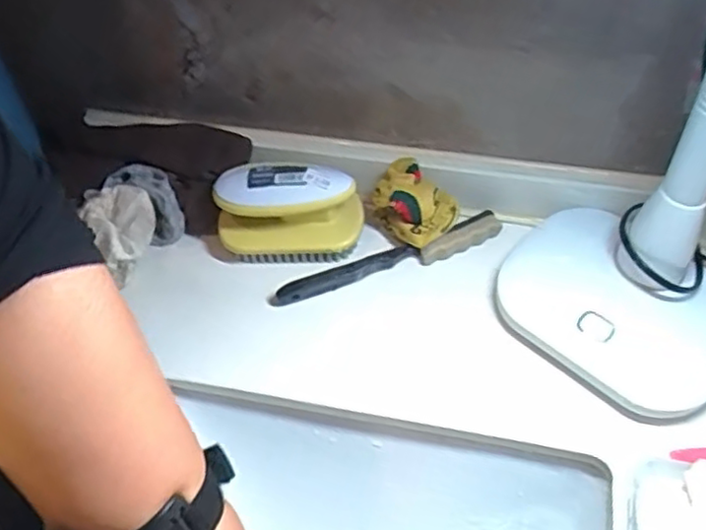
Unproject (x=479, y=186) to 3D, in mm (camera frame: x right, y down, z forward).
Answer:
(100, -62, 531)

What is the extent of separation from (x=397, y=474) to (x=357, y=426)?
0.166 feet

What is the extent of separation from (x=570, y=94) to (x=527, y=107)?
0.148 ft

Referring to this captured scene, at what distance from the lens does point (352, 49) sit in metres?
0.482

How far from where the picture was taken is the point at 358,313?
0.543 m

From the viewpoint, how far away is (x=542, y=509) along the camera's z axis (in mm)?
472

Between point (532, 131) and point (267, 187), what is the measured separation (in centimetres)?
23.5

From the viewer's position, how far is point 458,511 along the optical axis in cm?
49.0

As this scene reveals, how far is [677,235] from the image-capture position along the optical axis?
442mm

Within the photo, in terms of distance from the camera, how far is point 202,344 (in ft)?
1.791

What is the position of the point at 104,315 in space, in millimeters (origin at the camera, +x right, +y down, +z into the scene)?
(-111, 23, 301)

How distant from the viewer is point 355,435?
0.487m

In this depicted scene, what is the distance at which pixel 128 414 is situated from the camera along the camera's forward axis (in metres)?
0.305

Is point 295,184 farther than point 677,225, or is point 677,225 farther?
point 295,184

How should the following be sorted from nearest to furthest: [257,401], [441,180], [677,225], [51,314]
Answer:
[51,314], [677,225], [257,401], [441,180]

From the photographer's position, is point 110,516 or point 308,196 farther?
point 308,196

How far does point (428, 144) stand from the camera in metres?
0.535

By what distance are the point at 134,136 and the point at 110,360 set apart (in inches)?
11.44

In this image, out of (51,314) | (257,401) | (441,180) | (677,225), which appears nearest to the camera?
(51,314)

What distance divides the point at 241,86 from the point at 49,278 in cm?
28.0

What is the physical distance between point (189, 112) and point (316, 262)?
16.5 cm

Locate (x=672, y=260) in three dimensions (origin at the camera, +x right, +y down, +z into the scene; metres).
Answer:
(0.223, -0.003, 0.465)

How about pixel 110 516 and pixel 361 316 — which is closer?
pixel 110 516
